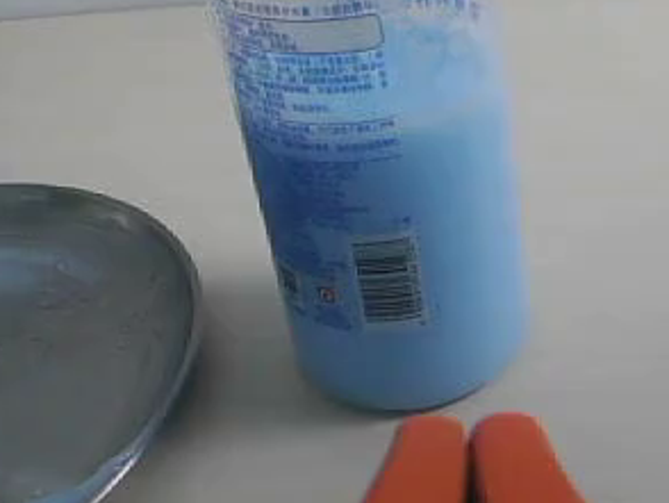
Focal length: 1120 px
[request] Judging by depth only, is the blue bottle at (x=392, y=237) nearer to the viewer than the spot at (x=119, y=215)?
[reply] Yes.
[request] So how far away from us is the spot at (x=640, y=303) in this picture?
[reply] Approx. 41.3 cm.
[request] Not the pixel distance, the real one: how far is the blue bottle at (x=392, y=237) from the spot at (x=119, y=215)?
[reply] Approx. 19.4 cm.
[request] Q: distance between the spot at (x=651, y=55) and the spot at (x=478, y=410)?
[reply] Approx. 26.4 cm.
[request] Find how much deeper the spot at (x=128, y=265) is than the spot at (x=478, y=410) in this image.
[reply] Approx. 9.9 cm.
